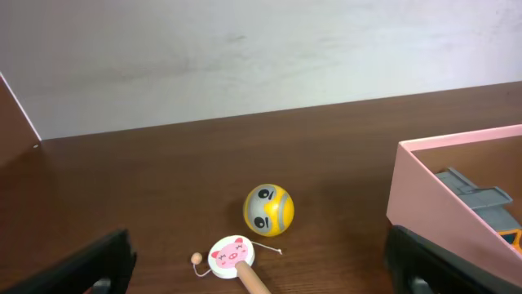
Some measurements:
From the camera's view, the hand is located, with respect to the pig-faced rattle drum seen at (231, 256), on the right.
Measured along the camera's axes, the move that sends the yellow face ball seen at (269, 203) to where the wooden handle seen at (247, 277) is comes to 0.022 m to the left, 0.066 m down and 0.026 m back.
